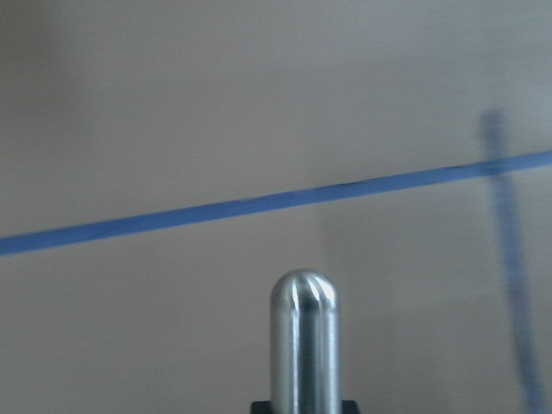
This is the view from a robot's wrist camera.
[INFO] measured depth of the surface at 198,95 (centimeters): 22.9
[INFO] camera-to-surface at 60,276 distance (centimeters): 21.0
[INFO] viewer distance to the surface at 323,16 (centimeters): 24.2
[INFO] viewer distance to the surface at 358,235 (centimeters): 23.3
[INFO] Euclidean the surface at 537,302–the surface at 505,324 (centimeters): 2.6
[INFO] the surface at 390,171 distance from viewpoint (centimeters): 24.0
[INFO] the surface at 505,324 distance to camera (centimeters): 24.0
